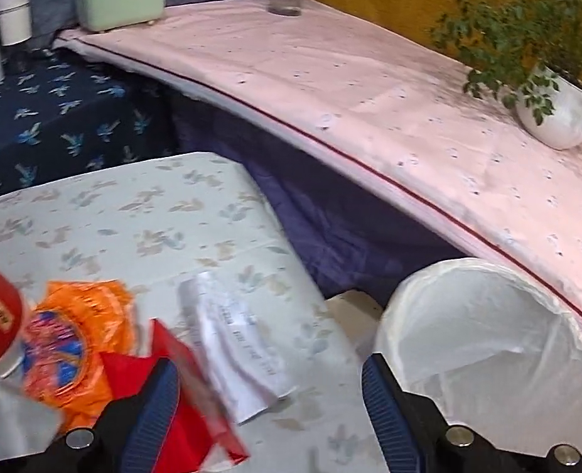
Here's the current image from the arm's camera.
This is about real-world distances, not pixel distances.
range point (191,307) to point (210,110) = 21.0 in
farther of point (210,110) and point (572,124) = point (210,110)
point (292,167) vs point (191,307) farther = point (292,167)
depth to point (92,266) = 12.0 in
